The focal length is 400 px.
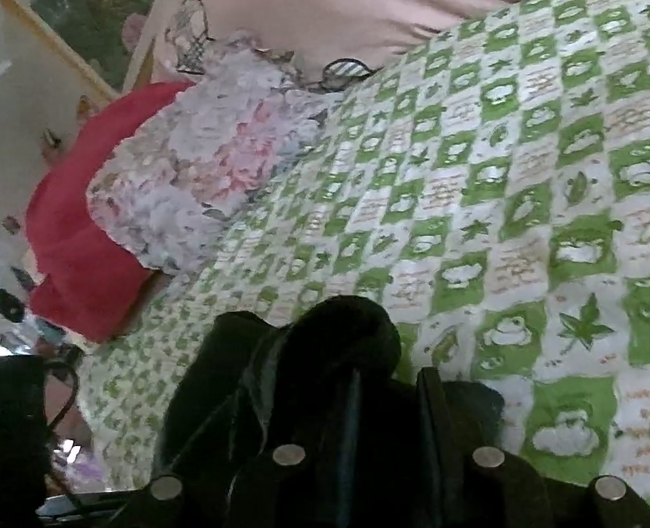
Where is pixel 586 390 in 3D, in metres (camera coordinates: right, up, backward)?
(0.100, -0.050, -0.127)

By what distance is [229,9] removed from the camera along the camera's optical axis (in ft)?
1.834

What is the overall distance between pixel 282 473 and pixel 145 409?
52.4 centimetres

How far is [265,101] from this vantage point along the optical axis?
1.999 ft

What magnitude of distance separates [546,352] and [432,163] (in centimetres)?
22.5

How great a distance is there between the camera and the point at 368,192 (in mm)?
391

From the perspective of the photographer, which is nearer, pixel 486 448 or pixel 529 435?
pixel 486 448

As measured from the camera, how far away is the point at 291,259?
17.04 inches

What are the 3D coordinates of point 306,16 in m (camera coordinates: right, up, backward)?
(-0.040, 0.363, -0.513)

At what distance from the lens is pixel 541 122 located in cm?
26.1

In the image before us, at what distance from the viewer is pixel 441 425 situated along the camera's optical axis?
3.46 inches

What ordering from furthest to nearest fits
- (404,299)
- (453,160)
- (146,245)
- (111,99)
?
(111,99) > (146,245) > (453,160) > (404,299)

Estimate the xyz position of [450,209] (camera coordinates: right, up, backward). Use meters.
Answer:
(0.094, 0.042, -0.292)

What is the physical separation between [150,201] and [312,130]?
304 mm

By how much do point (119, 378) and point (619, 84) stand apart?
807 mm

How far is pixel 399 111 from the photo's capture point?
423 mm

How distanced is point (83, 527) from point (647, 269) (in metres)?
0.284

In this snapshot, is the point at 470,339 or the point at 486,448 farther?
the point at 470,339

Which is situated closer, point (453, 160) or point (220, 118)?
point (453, 160)

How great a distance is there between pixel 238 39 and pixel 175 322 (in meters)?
0.479

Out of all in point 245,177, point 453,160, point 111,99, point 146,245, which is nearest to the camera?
point 453,160

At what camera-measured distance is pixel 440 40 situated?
0.422 m

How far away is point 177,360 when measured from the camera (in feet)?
1.733
